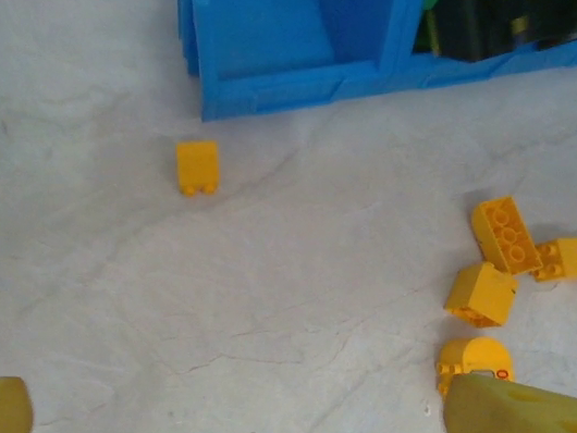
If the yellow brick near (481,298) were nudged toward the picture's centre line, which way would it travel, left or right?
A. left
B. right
A
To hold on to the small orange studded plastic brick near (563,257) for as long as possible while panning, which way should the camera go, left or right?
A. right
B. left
A
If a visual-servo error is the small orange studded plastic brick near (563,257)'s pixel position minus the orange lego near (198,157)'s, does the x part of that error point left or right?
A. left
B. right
B
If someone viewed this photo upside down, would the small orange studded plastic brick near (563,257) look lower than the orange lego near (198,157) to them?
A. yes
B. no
B
